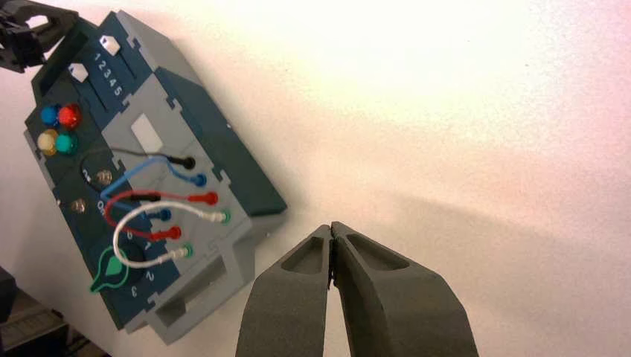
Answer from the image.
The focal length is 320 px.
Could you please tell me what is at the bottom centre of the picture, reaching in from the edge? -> Two dark gripper fingers
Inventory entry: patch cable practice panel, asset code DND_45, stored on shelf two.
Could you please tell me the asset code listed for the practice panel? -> DND_45
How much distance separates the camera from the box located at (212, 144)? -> 313 millimetres
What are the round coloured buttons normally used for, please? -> Pressing to give an input
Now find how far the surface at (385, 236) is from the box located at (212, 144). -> 199 millimetres
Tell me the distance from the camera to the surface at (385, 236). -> 329 millimetres
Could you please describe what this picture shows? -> A grey and dark panel with coloured buttons and plugged-in cables sits on a pale surface, with a dark two-fingered gripper at the bottom edge and part of another dark device at the top left.
